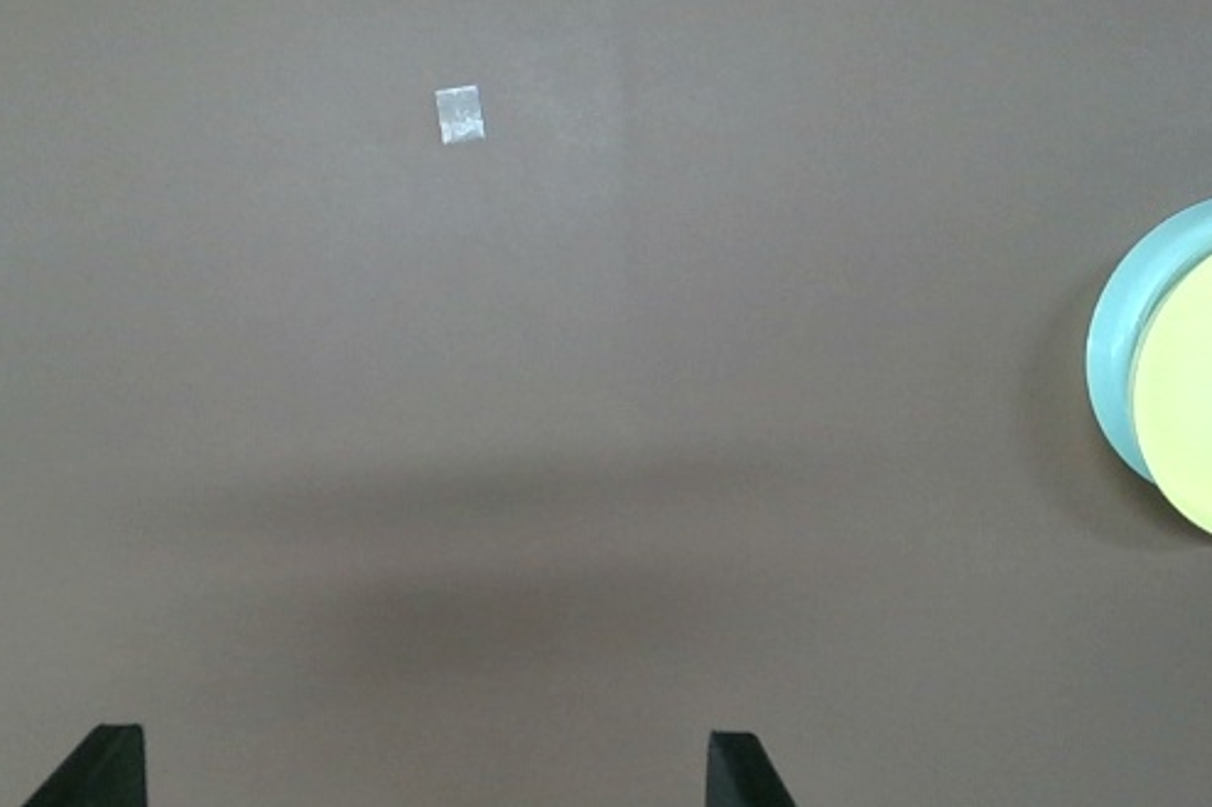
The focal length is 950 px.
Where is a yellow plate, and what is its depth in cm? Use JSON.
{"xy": [1198, 393], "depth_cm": 50.3}
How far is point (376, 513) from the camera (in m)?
0.568
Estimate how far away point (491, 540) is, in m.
0.569
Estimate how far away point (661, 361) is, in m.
0.554
